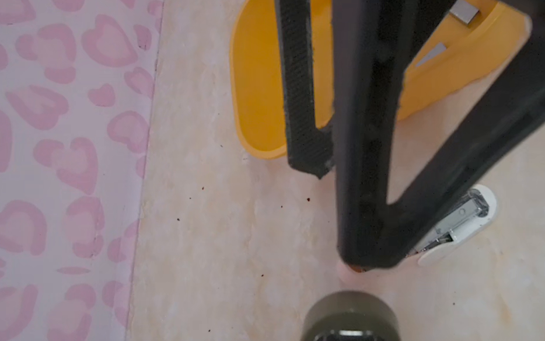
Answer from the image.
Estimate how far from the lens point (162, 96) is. The camera is 23.9 in from point (162, 96).
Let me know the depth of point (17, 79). 21.7 in or so.
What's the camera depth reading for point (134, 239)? Depth: 24.0 in.
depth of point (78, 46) That's 23.8 in.
